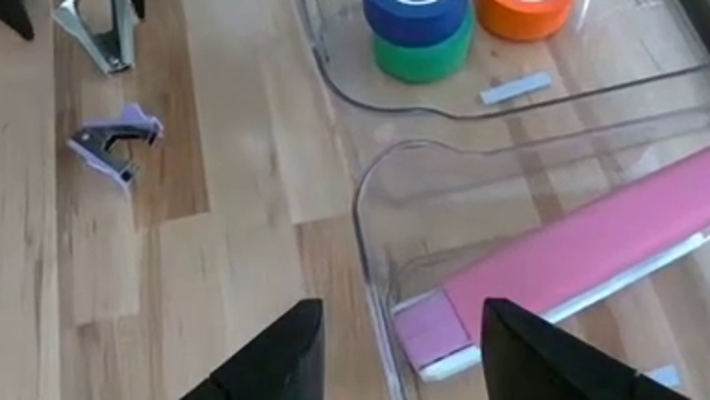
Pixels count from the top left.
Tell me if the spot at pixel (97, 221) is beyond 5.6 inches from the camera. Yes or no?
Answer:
Yes.
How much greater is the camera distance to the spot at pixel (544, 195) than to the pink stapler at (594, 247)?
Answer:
3.6 inches.
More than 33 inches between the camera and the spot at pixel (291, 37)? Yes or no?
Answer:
No.
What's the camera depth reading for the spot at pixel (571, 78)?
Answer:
14.6 inches.
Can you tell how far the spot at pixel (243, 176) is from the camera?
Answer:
13.9 inches.
